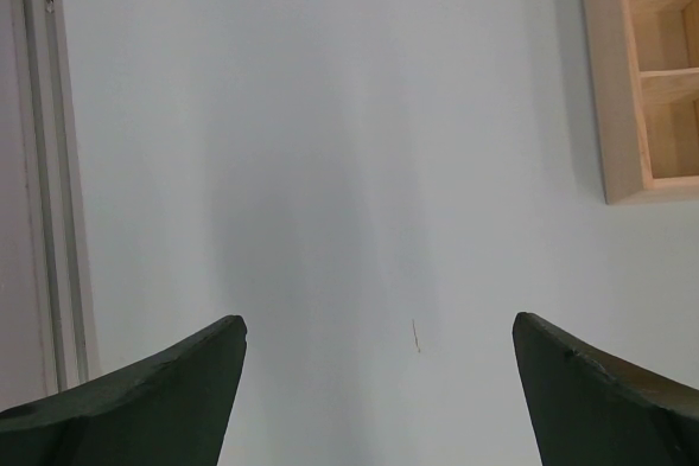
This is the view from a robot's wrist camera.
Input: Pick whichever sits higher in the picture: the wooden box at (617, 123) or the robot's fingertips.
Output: The wooden box at (617, 123) is higher in the picture.
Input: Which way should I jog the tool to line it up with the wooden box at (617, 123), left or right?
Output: The wooden box at (617, 123)? right.
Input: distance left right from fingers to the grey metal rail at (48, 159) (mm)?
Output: 270 millimeters left.
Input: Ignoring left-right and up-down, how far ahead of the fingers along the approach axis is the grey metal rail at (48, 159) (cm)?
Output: 22.8 centimeters ahead.
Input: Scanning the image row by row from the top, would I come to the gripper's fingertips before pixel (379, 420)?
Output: Yes.
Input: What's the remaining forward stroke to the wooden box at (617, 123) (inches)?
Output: Looks like 8.6 inches.
